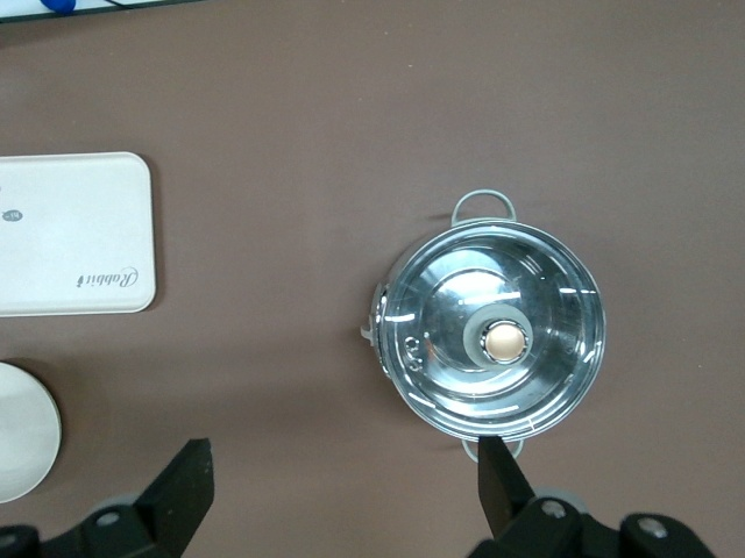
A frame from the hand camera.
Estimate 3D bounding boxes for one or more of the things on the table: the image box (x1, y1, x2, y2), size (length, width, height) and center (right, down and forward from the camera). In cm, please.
- glass lidded pot: [362, 189, 605, 442], [24.7, 23.7, 18.5], [13.0, 5.5, 52.2] cm

